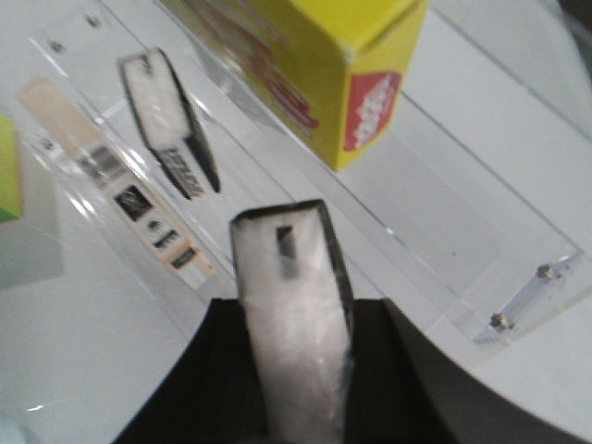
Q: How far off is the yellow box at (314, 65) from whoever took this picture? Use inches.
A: I'd estimate 6.5 in.
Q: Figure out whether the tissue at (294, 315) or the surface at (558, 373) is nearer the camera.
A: the tissue at (294, 315)
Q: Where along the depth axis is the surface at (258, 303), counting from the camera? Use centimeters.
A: Somewhere near 9.6 cm.
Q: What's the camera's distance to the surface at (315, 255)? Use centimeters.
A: Approximately 9.7 cm.
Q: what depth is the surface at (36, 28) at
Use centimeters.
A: 42.5 cm, roughly.
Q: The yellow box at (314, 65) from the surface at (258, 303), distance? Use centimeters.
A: Straight line: 10.1 cm.
